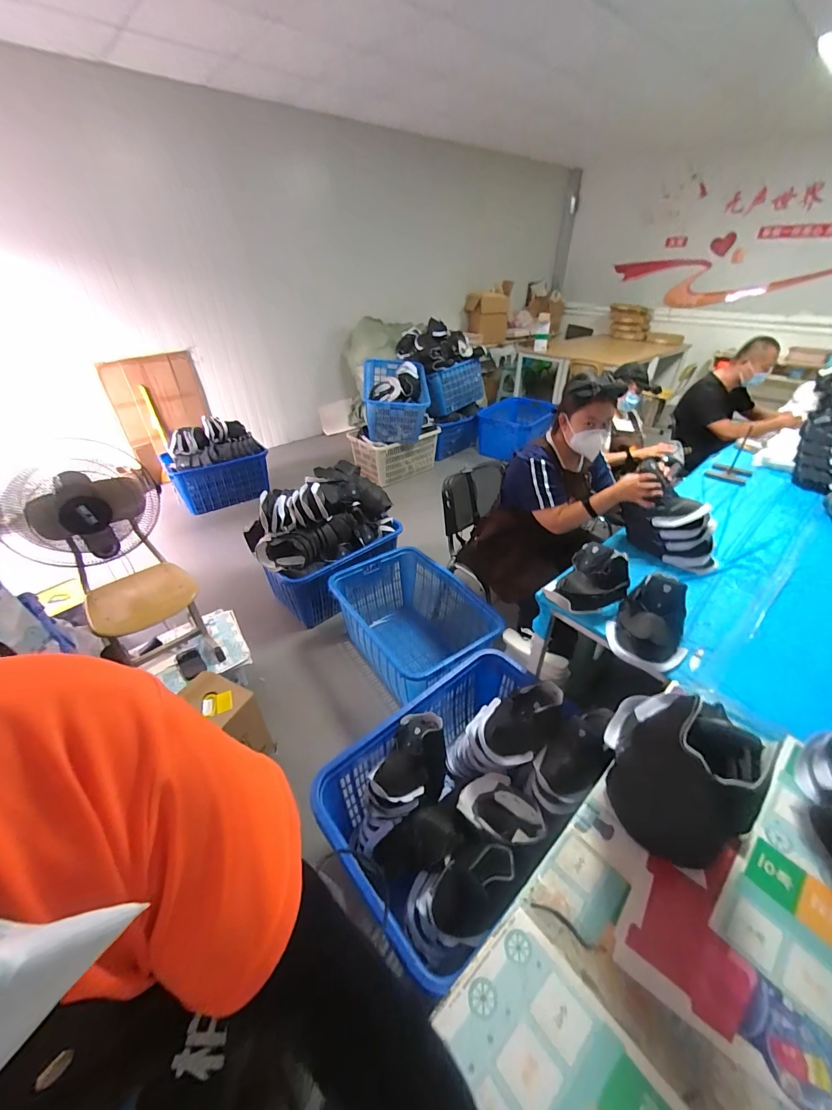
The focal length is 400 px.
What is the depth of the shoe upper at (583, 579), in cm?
118.2
